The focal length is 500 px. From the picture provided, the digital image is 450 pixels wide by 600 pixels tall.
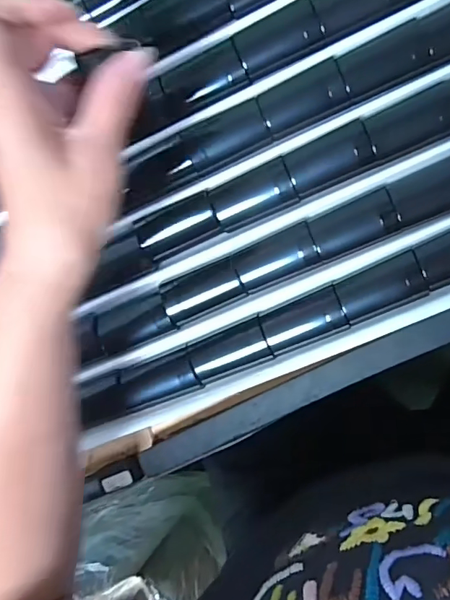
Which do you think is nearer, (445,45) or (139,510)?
(445,45)

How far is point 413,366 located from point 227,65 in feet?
1.114

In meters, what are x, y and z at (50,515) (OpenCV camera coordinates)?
(-0.098, 0.129, 0.310)

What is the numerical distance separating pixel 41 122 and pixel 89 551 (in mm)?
668

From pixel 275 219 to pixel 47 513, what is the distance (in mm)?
232

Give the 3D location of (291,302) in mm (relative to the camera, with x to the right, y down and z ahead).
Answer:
(51, 3, 344)

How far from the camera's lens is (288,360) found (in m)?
0.343

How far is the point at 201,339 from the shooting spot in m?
0.365

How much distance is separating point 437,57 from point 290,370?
0.229m

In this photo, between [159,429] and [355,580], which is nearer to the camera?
[355,580]

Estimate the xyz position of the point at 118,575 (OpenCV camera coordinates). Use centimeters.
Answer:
(-13.1, 36.7, 67.9)

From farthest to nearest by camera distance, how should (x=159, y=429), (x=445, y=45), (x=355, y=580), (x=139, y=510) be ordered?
(x=139, y=510) > (x=159, y=429) > (x=445, y=45) > (x=355, y=580)

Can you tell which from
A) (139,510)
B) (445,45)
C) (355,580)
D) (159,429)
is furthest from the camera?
(139,510)

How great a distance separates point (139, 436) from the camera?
0.394 meters

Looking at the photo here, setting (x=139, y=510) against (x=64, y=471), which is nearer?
(x=64, y=471)

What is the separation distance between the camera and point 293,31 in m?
0.335

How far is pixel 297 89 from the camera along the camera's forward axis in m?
0.334

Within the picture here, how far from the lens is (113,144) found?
264mm

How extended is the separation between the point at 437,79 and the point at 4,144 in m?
0.255

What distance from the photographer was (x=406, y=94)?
1.024ft

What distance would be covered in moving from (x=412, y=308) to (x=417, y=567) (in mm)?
158

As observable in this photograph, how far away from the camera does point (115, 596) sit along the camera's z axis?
0.665 metres

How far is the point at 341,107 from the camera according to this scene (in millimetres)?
326
